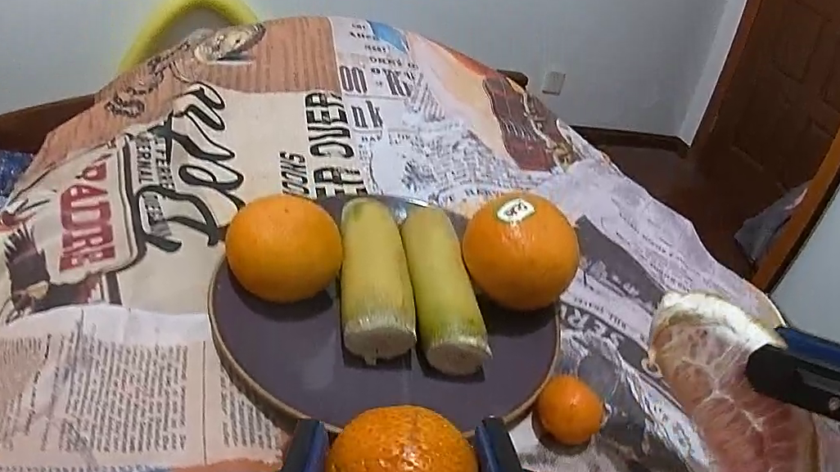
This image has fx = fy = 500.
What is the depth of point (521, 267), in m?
0.26
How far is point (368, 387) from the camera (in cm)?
24.5
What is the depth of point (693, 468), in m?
0.23
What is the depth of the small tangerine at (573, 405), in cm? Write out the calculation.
Real span ≈ 2.9 cm
Opposite edges: (547, 432), (590, 388)
Span in pixels = √((590 - 547)² + (432 - 388)²) = 62 px
Distance = focal length · real span / span in pixels = 500 · 2.9 / 62 = 23.4 cm
